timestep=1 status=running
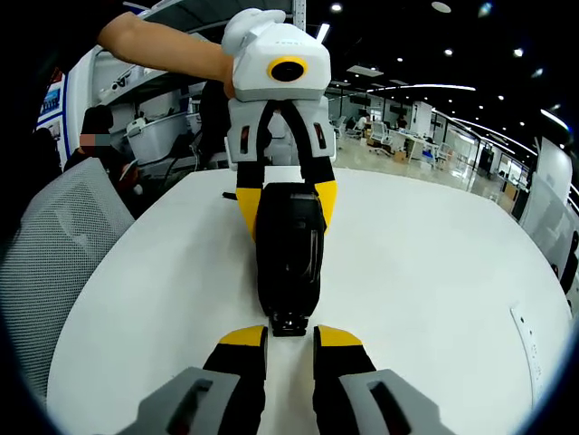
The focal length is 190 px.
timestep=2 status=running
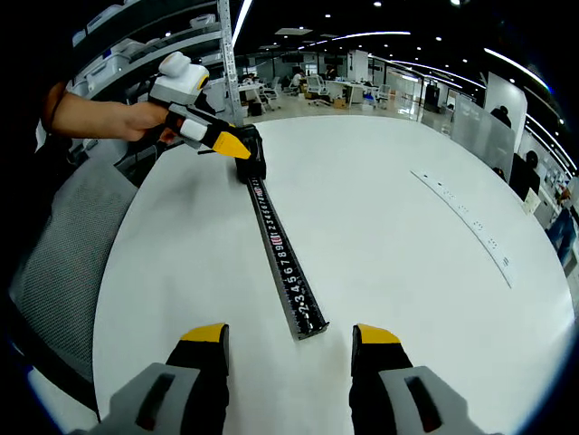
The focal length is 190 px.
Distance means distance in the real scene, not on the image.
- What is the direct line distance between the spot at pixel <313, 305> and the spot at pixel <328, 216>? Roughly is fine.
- 12 centimetres
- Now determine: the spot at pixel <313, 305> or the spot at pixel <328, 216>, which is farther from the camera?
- the spot at pixel <328, 216>
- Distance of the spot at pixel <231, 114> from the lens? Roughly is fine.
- 96 centimetres
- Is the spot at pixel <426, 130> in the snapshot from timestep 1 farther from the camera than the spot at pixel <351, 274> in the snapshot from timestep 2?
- yes
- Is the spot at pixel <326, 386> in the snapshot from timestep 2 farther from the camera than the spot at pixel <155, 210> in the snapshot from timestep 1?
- no
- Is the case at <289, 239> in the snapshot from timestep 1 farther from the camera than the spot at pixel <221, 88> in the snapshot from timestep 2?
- no
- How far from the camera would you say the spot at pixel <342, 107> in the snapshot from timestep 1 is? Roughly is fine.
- 472 centimetres
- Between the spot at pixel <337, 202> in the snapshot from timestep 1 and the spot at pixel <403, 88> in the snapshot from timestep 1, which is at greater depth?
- the spot at pixel <403, 88> in the snapshot from timestep 1
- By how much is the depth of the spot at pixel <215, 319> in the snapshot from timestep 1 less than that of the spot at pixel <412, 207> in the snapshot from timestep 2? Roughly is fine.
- 11 centimetres
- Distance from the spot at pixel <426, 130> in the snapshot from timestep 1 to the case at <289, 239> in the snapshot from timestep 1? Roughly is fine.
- 621 centimetres
